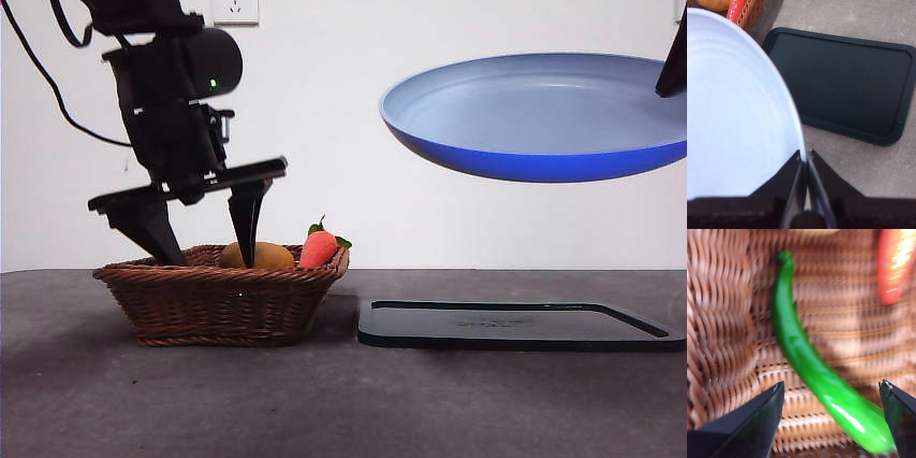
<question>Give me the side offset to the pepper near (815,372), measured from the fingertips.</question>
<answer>left 1.3 cm</answer>
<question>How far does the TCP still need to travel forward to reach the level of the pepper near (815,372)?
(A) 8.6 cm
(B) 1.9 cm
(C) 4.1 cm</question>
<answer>B</answer>
